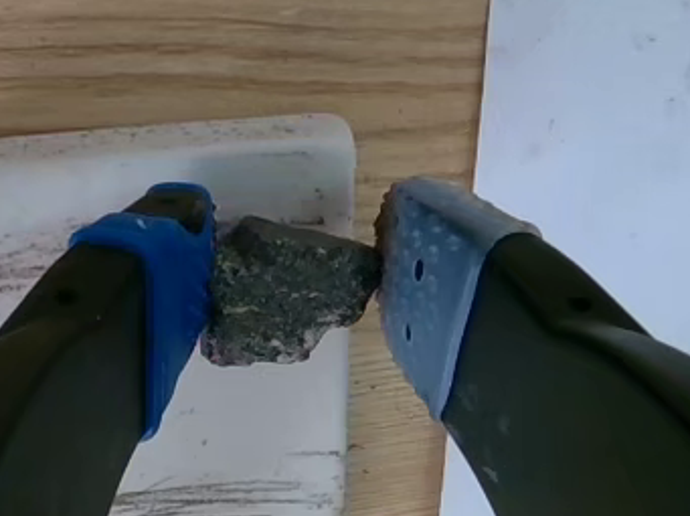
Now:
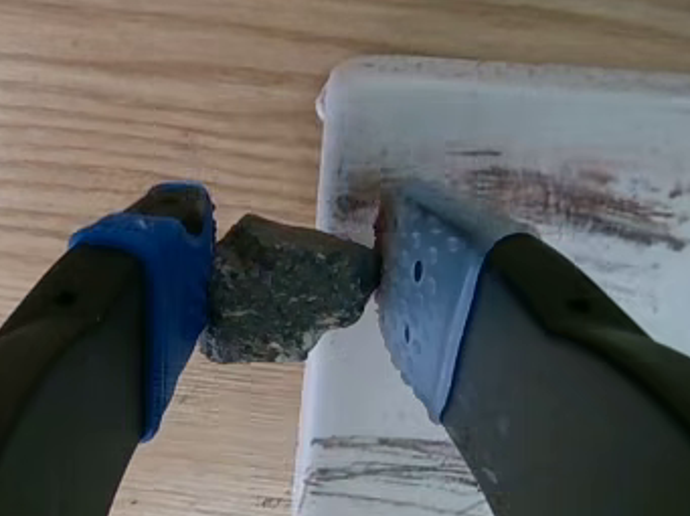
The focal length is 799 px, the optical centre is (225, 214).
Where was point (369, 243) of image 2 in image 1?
on the gripper
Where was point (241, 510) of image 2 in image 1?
out of view
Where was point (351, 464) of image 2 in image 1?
out of view
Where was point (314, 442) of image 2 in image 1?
out of view
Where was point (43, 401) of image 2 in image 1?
on the gripper
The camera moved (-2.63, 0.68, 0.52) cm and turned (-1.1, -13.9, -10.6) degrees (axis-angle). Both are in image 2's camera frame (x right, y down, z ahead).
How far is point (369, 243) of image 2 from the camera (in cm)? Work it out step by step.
Match in image 1: it moves with the camera, so can't triangulate
Estimated depth: about 13.3 cm
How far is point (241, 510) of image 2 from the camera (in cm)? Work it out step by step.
Match in image 1: out of view, so can't triangulate
Estimated depth: about 17.2 cm
